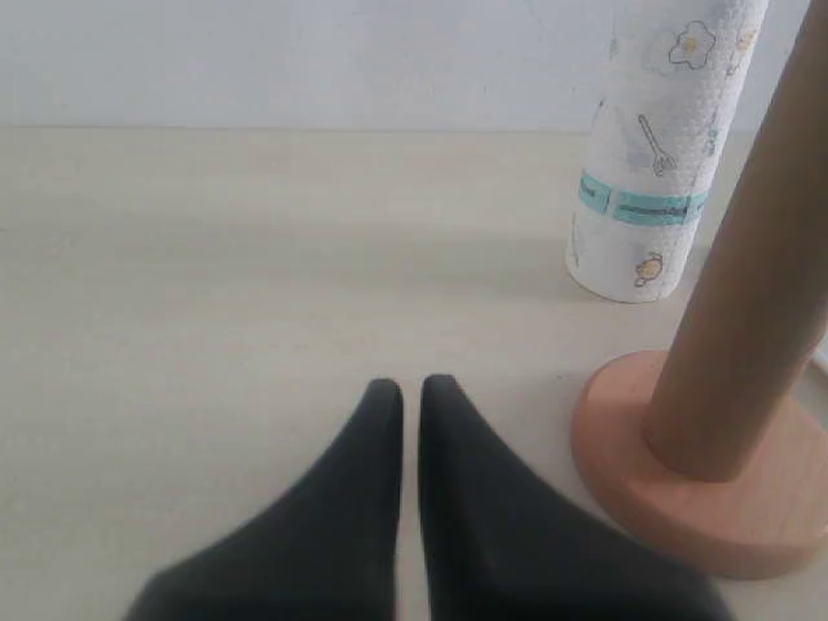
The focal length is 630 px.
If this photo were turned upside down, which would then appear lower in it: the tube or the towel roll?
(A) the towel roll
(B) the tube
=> A
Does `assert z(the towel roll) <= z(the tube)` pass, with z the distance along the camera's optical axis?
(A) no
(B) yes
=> A
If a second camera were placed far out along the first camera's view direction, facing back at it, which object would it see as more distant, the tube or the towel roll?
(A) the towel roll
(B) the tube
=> B
